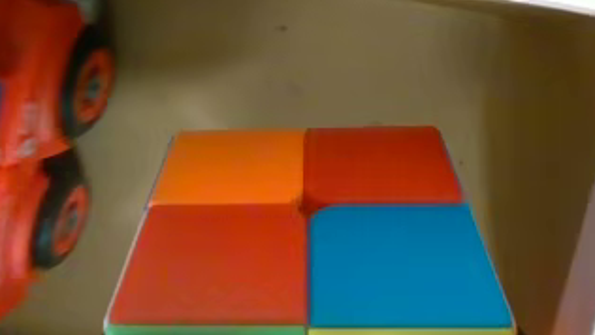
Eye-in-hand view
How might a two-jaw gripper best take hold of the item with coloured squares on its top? Grasp it gently by two opposite sides
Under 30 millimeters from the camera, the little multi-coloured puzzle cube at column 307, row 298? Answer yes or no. no
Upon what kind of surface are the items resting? A plain beige or tan surface
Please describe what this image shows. The image shows a puzzle cube with orange, red and blue squares on its top, resting on a beige surface beside a partly visible red object with black wheels.
